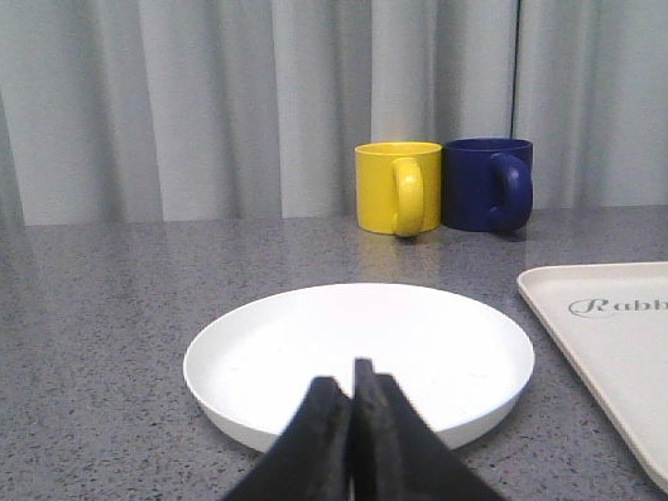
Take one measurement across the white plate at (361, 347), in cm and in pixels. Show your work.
Real size ≈ 17.9 cm
Edges: (183, 370), (534, 363)
Apparent size = √((534 − 183)² + (370 − 363)²) = 351 px
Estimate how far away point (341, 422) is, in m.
0.106
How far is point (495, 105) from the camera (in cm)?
66.0
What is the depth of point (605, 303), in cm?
42.2
